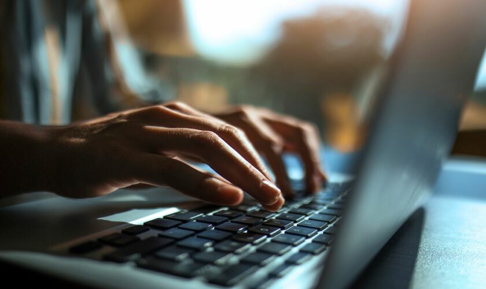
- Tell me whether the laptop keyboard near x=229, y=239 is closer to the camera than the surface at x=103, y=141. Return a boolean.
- True
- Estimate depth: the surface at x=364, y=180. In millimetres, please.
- Approximately 260 millimetres.
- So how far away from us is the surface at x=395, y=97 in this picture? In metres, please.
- Approximately 0.265 metres.
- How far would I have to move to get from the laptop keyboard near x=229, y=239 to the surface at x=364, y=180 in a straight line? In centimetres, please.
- Approximately 10.2 centimetres.
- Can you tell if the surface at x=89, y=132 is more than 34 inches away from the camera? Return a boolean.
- False
